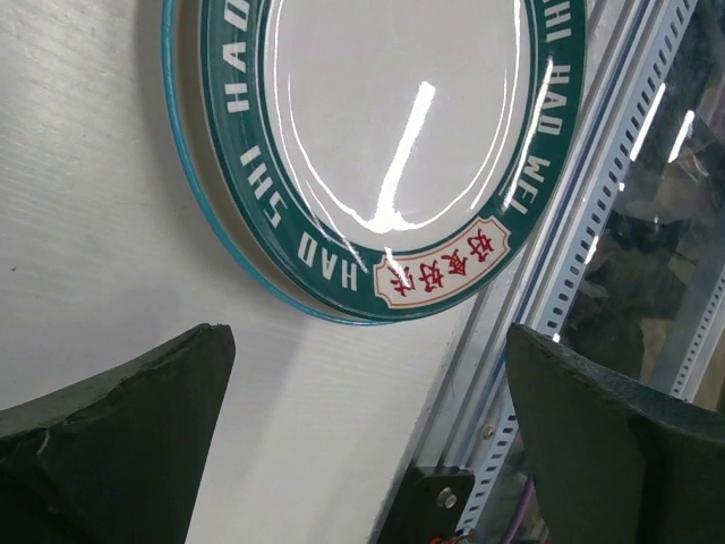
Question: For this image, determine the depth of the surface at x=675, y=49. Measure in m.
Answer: 0.379 metres from the camera.

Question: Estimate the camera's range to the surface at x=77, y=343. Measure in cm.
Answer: 17.1 centimetres or so.

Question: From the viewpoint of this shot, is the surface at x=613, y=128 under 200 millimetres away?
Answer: no

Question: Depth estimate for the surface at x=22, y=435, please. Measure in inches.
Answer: The surface at x=22, y=435 sits about 2.7 inches away.

